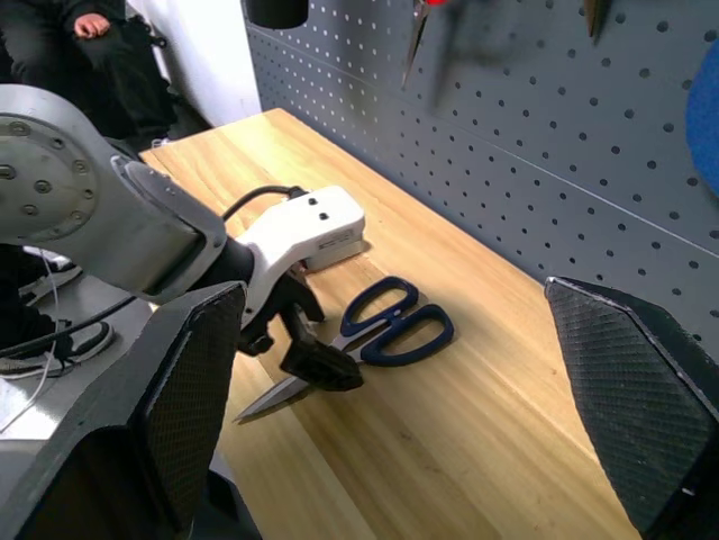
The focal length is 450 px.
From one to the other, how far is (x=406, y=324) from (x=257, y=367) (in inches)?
4.97

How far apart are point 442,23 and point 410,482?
0.36 m

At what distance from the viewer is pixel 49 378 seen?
3.838ft

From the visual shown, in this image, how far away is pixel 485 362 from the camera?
1.126 ft

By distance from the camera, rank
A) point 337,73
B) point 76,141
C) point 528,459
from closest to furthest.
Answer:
point 76,141, point 528,459, point 337,73

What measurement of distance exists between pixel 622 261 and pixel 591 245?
2.8 centimetres

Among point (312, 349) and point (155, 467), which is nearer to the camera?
point (155, 467)

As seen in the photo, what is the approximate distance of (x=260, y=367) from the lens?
0.35 meters

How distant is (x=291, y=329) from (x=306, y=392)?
0.06 m

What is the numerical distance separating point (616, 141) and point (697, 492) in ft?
0.99

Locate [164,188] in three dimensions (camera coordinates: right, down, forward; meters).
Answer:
(-0.100, -0.042, 0.232)

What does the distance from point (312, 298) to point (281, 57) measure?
49.6 cm

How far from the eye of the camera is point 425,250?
441 mm

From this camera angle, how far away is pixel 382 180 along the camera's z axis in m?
0.54

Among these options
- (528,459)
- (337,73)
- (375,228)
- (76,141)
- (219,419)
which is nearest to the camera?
(219,419)

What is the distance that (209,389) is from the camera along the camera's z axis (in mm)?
80

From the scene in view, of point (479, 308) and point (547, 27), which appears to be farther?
point (479, 308)

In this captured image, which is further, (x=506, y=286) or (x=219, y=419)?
(x=506, y=286)

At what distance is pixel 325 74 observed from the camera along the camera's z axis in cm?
59.1

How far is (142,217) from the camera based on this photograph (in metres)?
0.21

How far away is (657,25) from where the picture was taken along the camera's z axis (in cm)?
25.4

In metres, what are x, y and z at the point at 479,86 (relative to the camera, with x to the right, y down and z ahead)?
(0.108, -0.158, 0.382)

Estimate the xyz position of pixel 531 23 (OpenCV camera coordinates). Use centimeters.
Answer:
(12.7, -17.6, 31.4)
